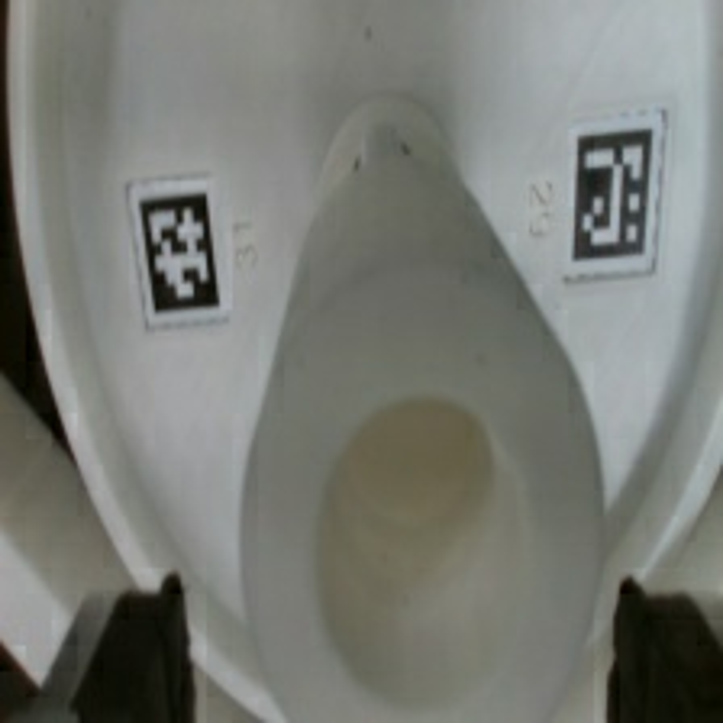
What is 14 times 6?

14 times 6 is 84.

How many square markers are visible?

There are two square markers visible.

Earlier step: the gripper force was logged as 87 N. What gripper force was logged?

The logged gripper force was 87 N.

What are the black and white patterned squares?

They are printed fiducial markers.

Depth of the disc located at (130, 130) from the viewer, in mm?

146

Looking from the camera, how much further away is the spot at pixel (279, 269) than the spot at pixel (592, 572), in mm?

91

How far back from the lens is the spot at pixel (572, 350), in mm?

155

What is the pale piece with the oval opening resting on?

It is resting on a white, round, rimmed surface.

